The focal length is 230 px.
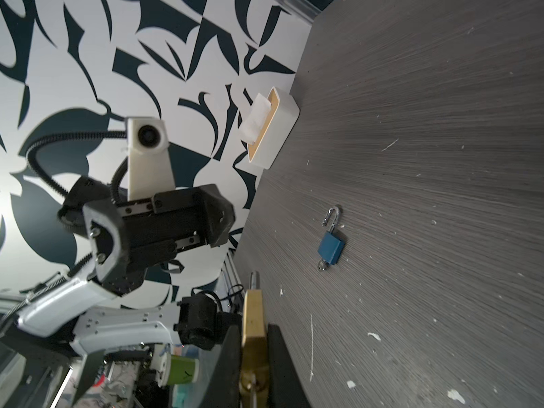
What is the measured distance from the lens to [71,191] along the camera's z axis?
24.4 centimetres

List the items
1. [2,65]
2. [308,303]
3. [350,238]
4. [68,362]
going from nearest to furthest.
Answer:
1. [350,238]
2. [308,303]
3. [68,362]
4. [2,65]

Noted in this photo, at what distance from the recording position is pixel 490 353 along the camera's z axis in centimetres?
17.7

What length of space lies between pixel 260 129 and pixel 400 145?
0.413 m

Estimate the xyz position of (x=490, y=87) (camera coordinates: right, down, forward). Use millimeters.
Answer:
(198, -100, 228)

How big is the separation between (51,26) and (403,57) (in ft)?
2.461

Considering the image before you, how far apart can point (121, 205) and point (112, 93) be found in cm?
52.7

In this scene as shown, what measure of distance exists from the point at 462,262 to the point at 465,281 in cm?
1.4

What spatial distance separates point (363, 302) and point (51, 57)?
81.5 centimetres

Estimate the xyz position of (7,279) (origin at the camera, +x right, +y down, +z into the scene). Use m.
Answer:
(-0.740, 0.198, 0.575)

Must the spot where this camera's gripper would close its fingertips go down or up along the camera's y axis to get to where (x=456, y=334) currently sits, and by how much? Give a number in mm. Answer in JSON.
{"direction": "down", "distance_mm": 47}

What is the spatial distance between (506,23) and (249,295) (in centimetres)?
32.5

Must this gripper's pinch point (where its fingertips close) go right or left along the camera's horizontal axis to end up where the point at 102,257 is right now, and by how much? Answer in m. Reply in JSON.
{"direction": "left", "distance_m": 0.135}

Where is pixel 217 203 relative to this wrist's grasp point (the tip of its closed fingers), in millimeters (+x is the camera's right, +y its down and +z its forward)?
(-45, -51, 125)

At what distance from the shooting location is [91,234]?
18.1cm

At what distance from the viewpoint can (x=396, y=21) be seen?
14.28 inches

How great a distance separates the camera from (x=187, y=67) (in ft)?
2.065

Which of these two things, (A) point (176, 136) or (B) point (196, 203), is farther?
(A) point (176, 136)

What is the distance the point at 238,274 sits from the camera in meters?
0.648

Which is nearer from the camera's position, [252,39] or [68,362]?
[68,362]

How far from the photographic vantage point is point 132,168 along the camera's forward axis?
0.719ft

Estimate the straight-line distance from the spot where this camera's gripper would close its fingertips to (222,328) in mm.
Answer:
438

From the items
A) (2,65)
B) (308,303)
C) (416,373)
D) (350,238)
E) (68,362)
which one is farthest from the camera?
(2,65)

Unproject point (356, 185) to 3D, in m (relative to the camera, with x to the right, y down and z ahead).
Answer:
(0.119, -0.024, 0.340)

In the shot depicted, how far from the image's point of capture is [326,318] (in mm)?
319

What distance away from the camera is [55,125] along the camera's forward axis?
0.545 meters

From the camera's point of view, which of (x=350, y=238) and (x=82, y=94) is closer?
(x=350, y=238)
